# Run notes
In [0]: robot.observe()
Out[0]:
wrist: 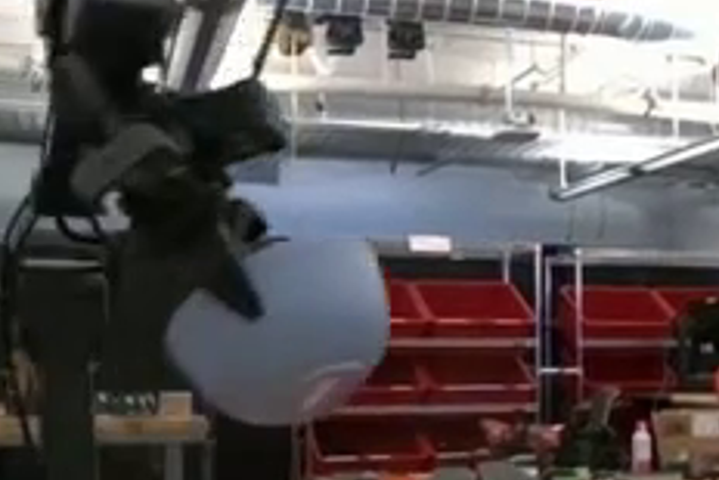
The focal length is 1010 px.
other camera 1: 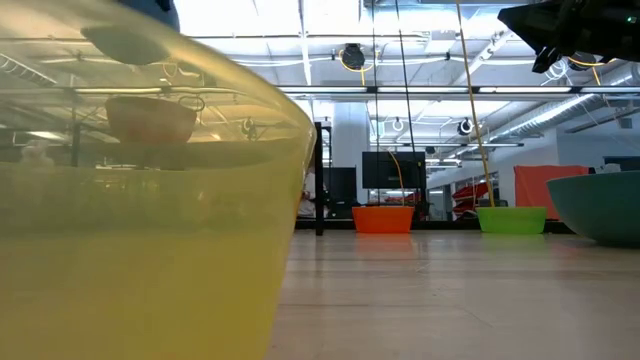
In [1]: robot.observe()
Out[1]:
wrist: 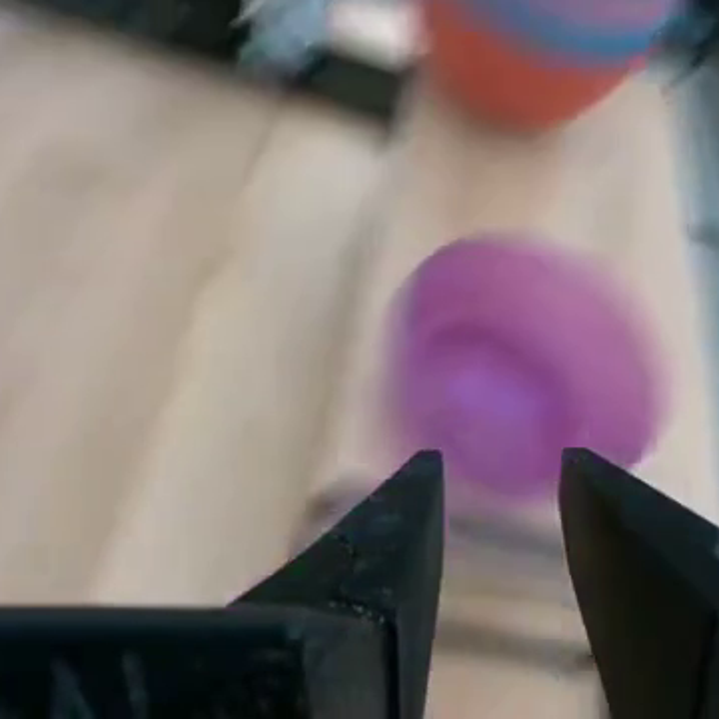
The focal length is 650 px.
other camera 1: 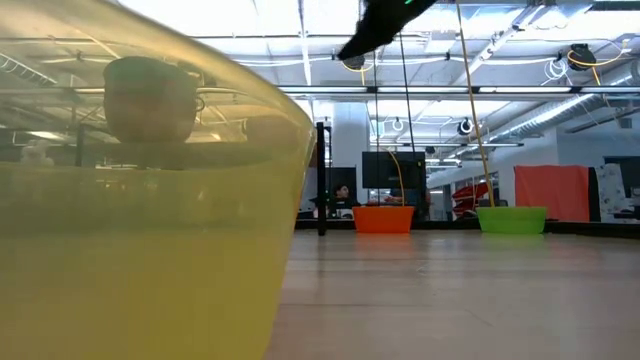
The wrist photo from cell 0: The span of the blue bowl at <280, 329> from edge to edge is 0.138 m.
